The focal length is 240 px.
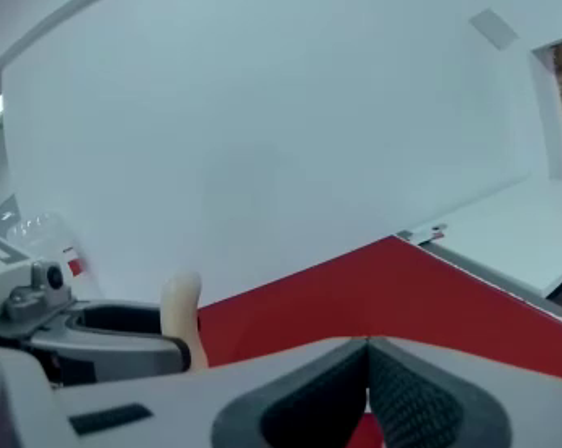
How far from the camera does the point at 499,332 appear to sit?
0.31m

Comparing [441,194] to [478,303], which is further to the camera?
[441,194]

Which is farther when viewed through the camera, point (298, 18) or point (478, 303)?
point (298, 18)

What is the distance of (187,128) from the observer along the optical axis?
909mm

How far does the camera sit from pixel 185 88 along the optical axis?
88.1cm

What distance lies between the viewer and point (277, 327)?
677 mm

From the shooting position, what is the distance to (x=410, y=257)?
712 millimetres

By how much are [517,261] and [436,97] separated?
785mm

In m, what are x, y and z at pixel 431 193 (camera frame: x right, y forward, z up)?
(0.643, 0.914, 0.135)

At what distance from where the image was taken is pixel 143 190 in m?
0.96

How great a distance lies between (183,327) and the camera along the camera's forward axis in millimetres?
161

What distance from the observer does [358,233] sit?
37.73 inches

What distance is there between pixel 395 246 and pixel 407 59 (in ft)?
2.64

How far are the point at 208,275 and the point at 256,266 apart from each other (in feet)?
0.66

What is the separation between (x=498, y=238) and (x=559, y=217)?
0.26 m

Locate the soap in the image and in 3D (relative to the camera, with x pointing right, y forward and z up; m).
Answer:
[180,303], at (-0.069, 0.166, -0.052)

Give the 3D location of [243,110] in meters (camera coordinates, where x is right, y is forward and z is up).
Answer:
(-0.153, 0.889, 0.415)
